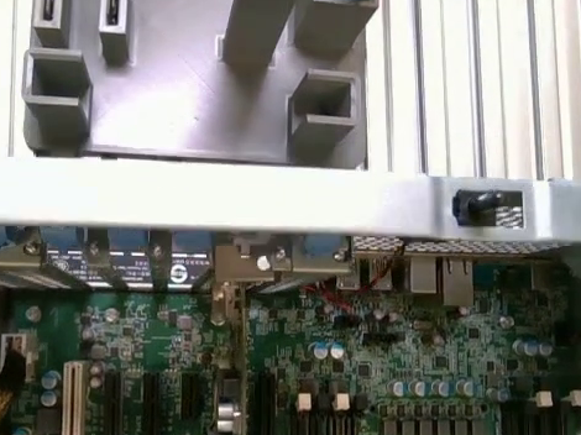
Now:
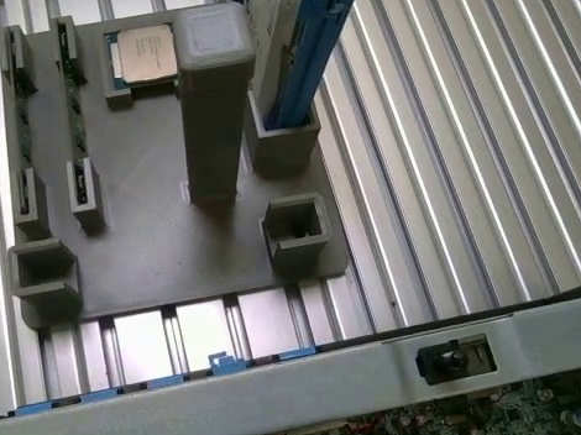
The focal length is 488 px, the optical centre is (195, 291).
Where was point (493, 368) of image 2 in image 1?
[520, 226]
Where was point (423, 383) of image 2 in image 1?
[453, 222]
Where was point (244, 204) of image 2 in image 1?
[275, 75]
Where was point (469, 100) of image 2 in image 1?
[525, 27]
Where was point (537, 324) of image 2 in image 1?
[571, 194]
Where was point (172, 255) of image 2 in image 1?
[191, 108]
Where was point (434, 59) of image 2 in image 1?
out of view
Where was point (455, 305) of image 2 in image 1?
hidden
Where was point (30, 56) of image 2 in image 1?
out of view
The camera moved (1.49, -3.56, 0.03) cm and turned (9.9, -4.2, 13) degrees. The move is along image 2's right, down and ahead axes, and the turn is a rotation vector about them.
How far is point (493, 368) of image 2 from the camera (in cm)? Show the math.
Match in image 1: (520, 226)
Lens distortion: small
Corrected for the turn = (520, 226) rotated by (-9.9, 4.2, -13) degrees = (552, 231)
Shift in y = 231 - 368 = -137 px
Pixels from centre = 231 - 291 = -60 px
Depth = (focal length * move down - pixels from centre * move ahead) / shift = (488 * (-3.56) - (-60) * 0.03) / (-137) = (-1737.28 - (-1.8)) / (-137) = -1735.48 / (-137) = 12.7 cm
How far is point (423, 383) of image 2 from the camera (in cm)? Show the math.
Match in image 1: (453, 222)
Lens distortion: small
Corrected for the turn = (453, 222) rotated by (-9.9, 4.2, -13) degrees = (481, 244)
Shift in y = 244 - 383 = -139 px
Pixels from centre = 244 - 291 = -47 px
Depth = (focal length * move down - pixels from centre * move ahead) / shift = (488 * (-3.56) - (-47) * 0.03) / (-139) = (-1737.28 - (-1.41)) / (-139) = -1735.87 / (-139) = 12.5 cm
